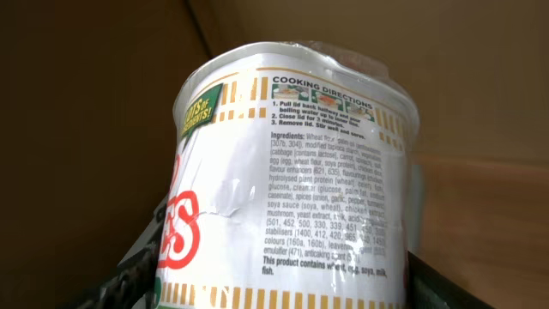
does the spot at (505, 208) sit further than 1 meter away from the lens no
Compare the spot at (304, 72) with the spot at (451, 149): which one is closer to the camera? the spot at (304, 72)
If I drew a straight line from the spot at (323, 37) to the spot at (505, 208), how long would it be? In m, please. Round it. approximately 0.46 meters
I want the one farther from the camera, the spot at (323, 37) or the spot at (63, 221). the spot at (323, 37)
